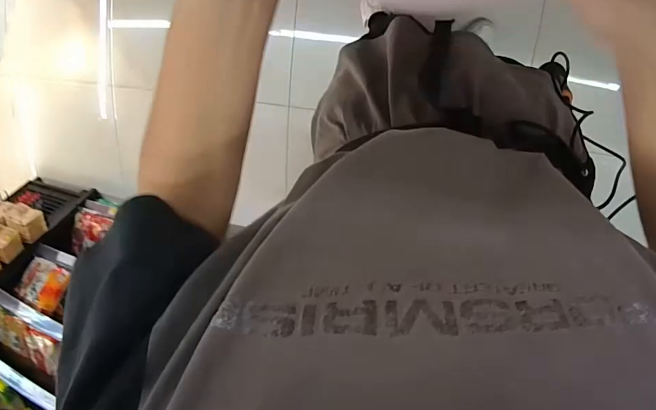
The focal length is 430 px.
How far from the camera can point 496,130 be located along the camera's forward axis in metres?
0.357

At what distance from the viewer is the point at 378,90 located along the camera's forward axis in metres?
0.419

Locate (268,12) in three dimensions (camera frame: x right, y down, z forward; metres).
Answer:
(-0.037, -0.106, 0.223)

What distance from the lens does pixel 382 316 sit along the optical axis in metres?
0.205

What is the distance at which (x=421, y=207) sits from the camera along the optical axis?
265 millimetres

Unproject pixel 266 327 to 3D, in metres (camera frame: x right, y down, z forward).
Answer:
(-0.032, 0.061, 0.207)

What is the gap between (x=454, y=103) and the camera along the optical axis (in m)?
0.367

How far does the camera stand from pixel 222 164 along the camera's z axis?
29.0cm

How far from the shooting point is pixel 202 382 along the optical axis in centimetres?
17.6

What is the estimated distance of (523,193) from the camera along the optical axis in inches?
10.77

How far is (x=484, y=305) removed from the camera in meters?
0.205
